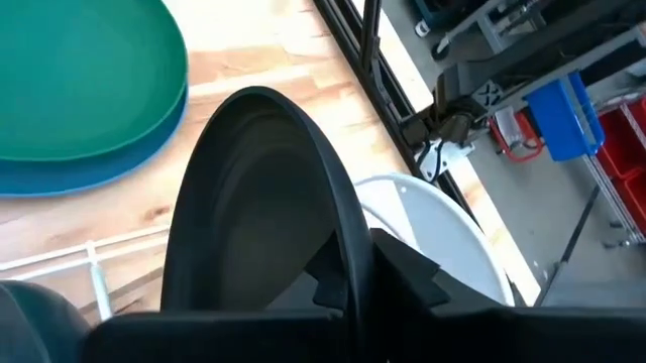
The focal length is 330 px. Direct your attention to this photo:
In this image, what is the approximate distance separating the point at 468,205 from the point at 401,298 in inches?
24.00

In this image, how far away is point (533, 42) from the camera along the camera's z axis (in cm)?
38.8

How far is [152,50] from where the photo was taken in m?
0.363

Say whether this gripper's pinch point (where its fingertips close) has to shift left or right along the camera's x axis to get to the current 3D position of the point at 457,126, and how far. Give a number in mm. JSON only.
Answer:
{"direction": "right", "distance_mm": 187}

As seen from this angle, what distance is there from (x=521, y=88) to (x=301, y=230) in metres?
0.424

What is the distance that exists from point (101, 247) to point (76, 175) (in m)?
0.070

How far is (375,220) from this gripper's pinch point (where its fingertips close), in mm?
283

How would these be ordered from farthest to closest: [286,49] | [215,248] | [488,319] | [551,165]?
[551,165], [286,49], [215,248], [488,319]

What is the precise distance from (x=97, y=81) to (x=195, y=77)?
0.102m

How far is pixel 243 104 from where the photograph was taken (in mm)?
163

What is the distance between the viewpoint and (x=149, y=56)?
1.183 feet

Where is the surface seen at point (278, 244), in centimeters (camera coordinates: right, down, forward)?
(-2.3, 3.0, 15.8)

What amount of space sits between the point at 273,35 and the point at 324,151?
0.448 m

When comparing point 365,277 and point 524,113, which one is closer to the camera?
point 365,277

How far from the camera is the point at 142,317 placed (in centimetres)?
3.4

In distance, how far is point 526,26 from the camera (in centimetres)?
238.3

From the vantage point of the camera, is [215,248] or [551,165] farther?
[551,165]

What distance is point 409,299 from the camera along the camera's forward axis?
6.2 cm

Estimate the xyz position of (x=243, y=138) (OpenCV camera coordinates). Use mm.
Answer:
(-43, -24, 173)

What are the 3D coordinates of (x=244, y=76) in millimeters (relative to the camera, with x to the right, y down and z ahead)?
(-107, -143, 437)

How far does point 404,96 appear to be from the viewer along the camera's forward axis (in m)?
0.586

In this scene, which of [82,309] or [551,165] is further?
[551,165]

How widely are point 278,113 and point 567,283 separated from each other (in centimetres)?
261.0

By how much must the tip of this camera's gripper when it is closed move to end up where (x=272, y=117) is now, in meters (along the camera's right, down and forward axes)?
(-0.036, -0.050, 0.046)

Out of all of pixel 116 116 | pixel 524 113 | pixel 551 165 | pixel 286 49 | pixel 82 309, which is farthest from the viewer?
pixel 551 165

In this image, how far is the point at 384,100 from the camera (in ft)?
1.796

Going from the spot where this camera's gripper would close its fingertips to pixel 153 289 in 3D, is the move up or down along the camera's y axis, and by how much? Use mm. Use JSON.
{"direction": "down", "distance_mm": 83}
